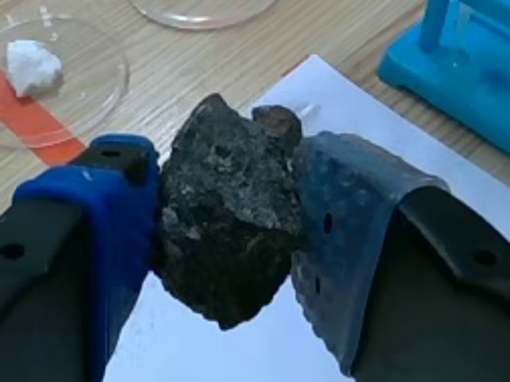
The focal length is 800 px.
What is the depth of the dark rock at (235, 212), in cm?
11.8
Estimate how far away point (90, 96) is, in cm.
39.8
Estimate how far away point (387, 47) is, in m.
0.382
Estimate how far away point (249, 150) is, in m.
0.118
